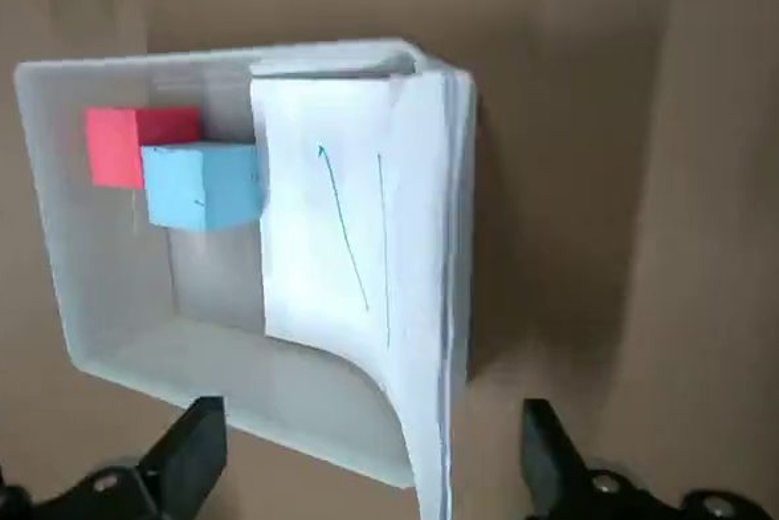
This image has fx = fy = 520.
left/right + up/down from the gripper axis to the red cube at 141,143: left by 7.6 in, up by 3.7 in
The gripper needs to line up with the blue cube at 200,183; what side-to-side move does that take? left by 5.5 in
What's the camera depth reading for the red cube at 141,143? 15.2 in
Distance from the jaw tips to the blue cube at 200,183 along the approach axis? 8.5 in
